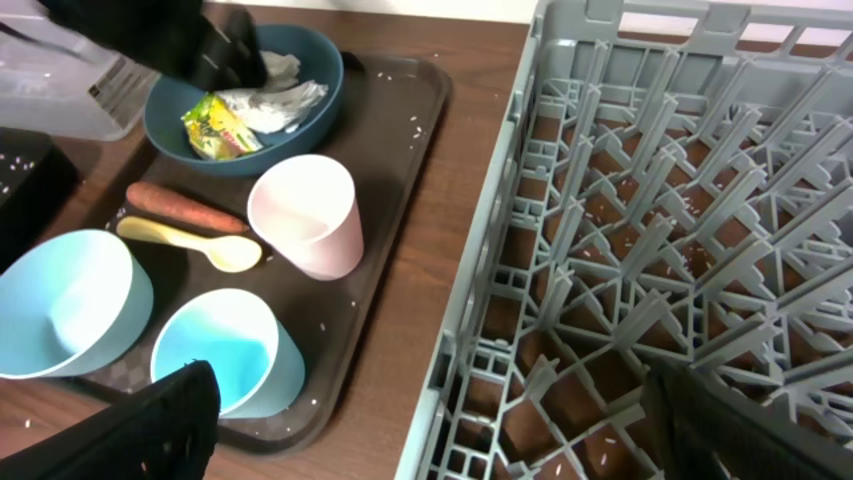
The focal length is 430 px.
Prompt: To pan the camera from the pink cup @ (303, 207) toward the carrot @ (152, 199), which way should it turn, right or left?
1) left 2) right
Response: 1

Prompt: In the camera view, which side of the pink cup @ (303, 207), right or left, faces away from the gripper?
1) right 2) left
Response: 2

